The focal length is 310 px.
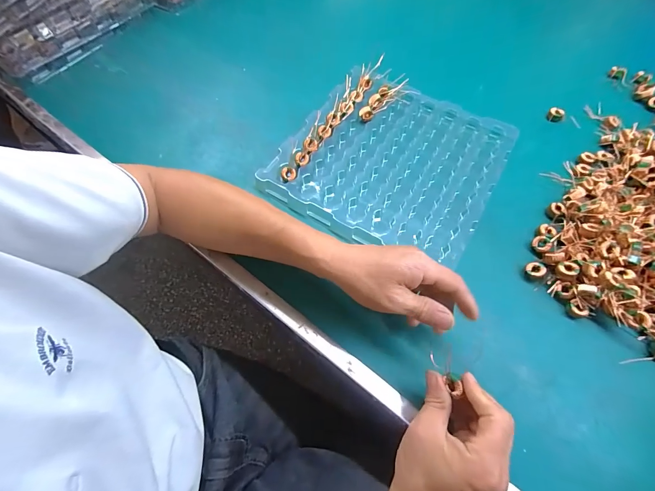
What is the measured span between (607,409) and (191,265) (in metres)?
1.13

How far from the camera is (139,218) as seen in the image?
11.88 inches

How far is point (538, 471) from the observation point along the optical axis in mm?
296

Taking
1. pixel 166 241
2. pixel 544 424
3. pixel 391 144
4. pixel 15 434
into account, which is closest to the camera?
pixel 15 434

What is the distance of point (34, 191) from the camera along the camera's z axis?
0.23 metres

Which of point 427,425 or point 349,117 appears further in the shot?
point 349,117

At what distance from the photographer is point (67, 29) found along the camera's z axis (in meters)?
0.54

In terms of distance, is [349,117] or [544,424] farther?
[349,117]

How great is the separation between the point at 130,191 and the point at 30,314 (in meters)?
0.13

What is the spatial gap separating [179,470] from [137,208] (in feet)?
0.90

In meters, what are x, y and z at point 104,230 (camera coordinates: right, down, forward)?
(-0.197, -0.013, 0.272)

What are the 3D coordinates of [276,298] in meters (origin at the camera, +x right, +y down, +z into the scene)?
(-0.060, 0.063, 0.364)

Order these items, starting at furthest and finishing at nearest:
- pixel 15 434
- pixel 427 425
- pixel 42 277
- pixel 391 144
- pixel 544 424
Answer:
pixel 391 144
pixel 544 424
pixel 427 425
pixel 42 277
pixel 15 434

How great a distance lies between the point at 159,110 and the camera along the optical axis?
52.3 cm

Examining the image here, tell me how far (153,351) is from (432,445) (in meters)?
0.30

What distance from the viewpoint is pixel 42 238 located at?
0.752 feet

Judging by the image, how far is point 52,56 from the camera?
532 mm

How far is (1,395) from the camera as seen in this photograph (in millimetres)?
181

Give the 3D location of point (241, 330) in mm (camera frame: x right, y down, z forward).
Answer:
(-288, 286, 1041)

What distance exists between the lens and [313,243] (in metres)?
0.31

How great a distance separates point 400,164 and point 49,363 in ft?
1.38

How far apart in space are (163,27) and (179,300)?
2.641 feet

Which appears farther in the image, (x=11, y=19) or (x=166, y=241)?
(x=166, y=241)
